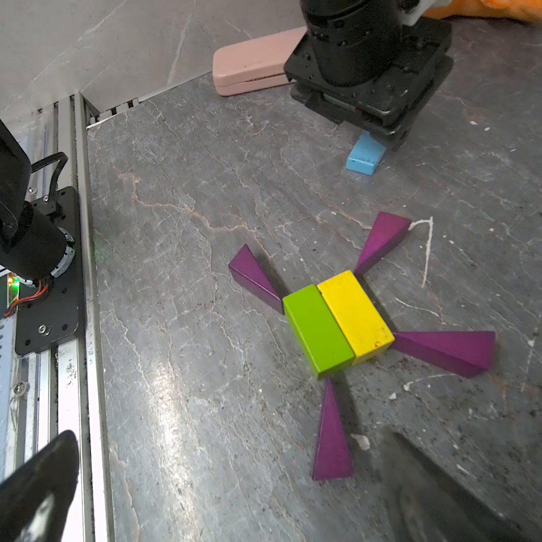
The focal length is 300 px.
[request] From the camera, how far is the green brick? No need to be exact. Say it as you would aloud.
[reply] two hundred nineteen millimetres
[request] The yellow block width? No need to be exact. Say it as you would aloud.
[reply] thirty millimetres
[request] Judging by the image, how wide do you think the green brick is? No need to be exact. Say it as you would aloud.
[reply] thirty-one millimetres
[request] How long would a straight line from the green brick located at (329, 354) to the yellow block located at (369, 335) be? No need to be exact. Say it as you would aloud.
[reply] thirty-one millimetres
